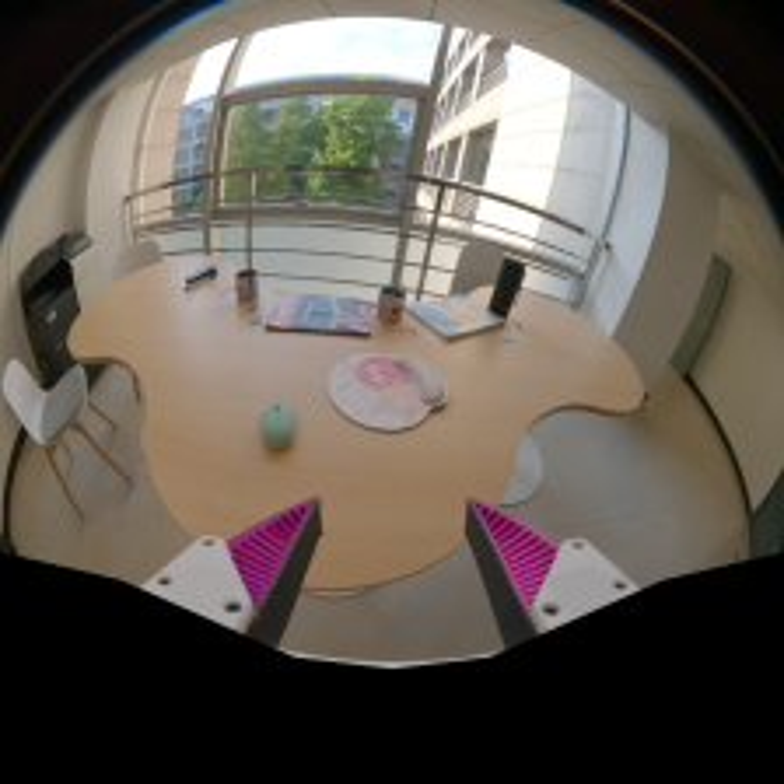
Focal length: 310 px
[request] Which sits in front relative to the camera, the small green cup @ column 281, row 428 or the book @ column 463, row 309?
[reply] the small green cup
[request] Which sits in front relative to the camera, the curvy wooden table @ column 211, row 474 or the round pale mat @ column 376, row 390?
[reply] the curvy wooden table
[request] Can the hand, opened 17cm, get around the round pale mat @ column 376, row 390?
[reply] No.
